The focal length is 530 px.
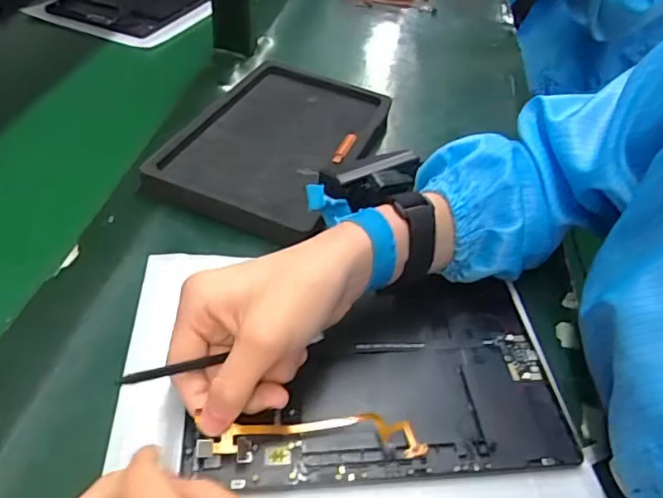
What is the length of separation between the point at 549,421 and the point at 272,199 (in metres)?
0.265

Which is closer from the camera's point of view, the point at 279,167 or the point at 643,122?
the point at 643,122

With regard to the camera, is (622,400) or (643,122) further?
(643,122)

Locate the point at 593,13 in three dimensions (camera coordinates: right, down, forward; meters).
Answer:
(0.405, -0.364, 0.823)

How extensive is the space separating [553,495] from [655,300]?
0.125 metres

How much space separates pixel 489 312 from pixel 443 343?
0.049 m

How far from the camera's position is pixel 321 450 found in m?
0.311

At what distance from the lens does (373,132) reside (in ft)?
1.752

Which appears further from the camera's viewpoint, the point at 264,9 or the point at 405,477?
the point at 264,9

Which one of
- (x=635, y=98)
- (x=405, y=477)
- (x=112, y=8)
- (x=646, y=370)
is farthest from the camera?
(x=112, y=8)

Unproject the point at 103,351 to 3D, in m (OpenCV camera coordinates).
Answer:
(-0.146, 0.066, 0.342)

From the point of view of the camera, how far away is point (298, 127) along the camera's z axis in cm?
54.0

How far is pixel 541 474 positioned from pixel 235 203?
28.9 centimetres

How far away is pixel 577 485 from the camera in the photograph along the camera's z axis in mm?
311

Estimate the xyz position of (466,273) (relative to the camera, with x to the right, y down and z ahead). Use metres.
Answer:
(0.097, 0.018, 0.382)

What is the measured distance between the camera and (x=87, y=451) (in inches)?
11.52

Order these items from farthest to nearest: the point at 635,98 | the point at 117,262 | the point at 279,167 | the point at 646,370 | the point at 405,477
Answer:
the point at 279,167 → the point at 117,262 → the point at 635,98 → the point at 405,477 → the point at 646,370

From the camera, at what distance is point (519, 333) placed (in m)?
0.384

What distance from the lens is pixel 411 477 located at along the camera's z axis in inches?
11.93

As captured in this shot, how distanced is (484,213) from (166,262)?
0.238 m

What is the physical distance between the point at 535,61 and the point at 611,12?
0.198 metres

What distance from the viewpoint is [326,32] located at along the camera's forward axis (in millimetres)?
754

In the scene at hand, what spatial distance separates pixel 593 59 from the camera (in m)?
0.975
